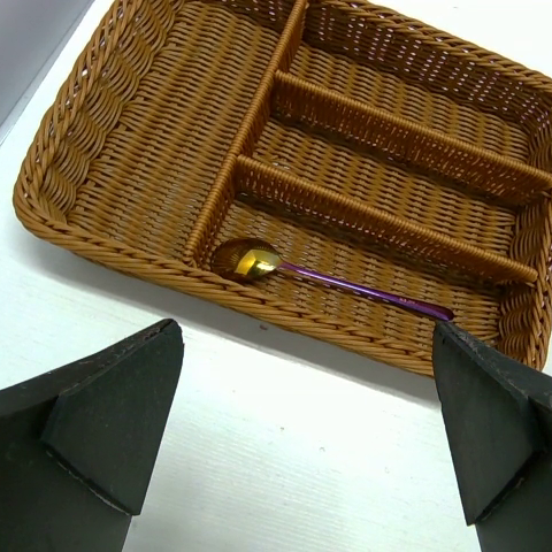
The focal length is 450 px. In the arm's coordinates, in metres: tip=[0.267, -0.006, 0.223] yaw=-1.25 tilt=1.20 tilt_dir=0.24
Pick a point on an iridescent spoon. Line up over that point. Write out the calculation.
Iridescent spoon: at (244, 259)
Spot straight below the gripper: (254, 384)
Error right in the image ≈ -0.014 m
Error up in the image ≈ 0.093 m
Image right, in the arm's axes = (cos(yaw), sin(yaw)) = (cos(-1.25), sin(-1.25)) = (0.315, -0.949)
Image up, in the arm's axes = (-sin(yaw), cos(yaw)) = (0.949, 0.315)
Move = error right × image right + error up × image up = -0.014 × (0.315, -0.949) + 0.093 × (0.949, 0.315) = (0.084, 0.043) m
Target = tip + move = (0.267, -0.006) + (0.084, 0.043) = (0.351, 0.037) m
Length of the move = √(0.084² + 0.043²) = 0.094 m
Lined up to begin with (within 0.02 m)? 0.094 ≥ 0.02, so no
